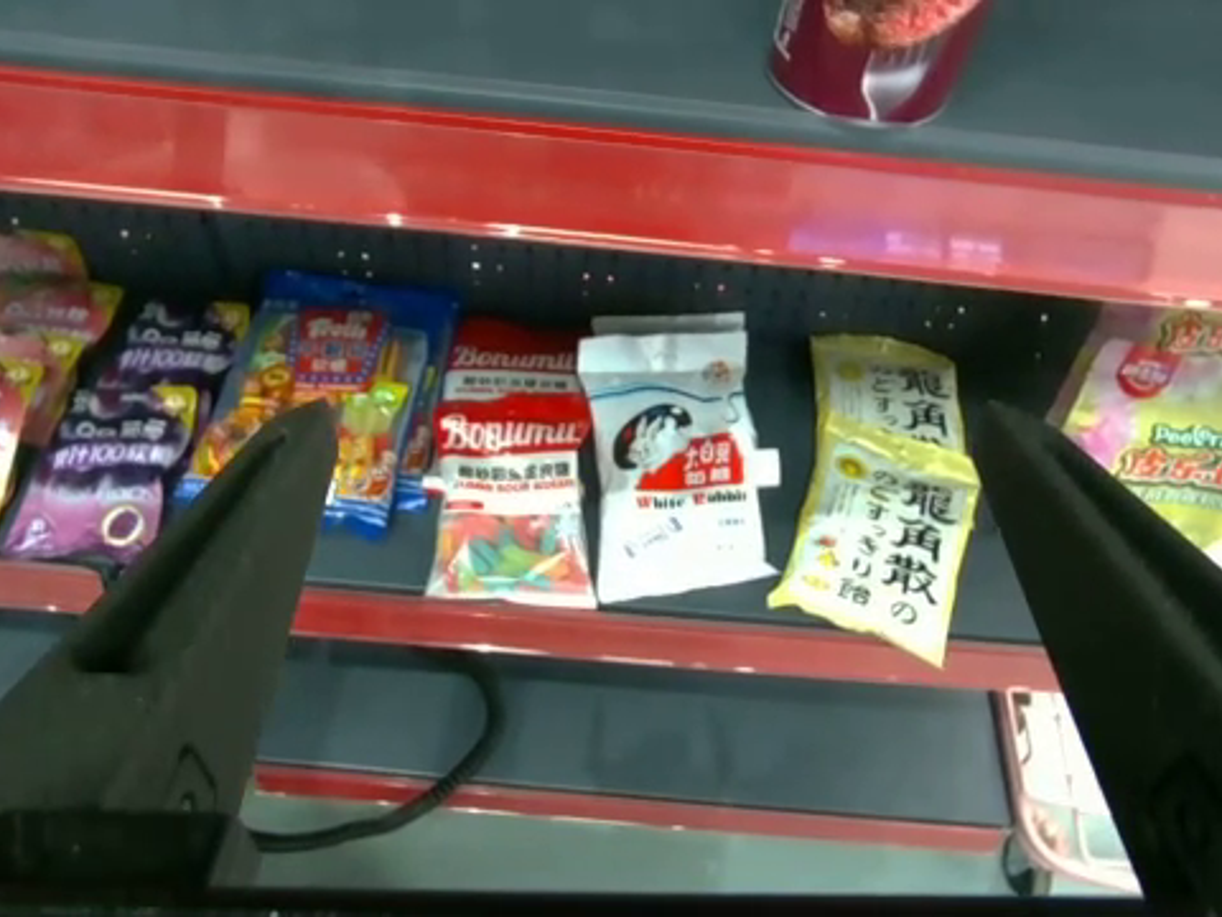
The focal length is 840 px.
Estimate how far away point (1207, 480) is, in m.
0.587
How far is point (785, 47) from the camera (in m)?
0.286
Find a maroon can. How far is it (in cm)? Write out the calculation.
Position in the image: (877, 52)
Endpoints: (770, 63), (963, 63)
Apparent size = 963 − 770 = 193 px
Real size ≈ 6.2 cm
Distance from the camera = focal length × real size ÷ apparent size = 840 × 6.2 ÷ 193 = 27.0 cm
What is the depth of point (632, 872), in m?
0.962
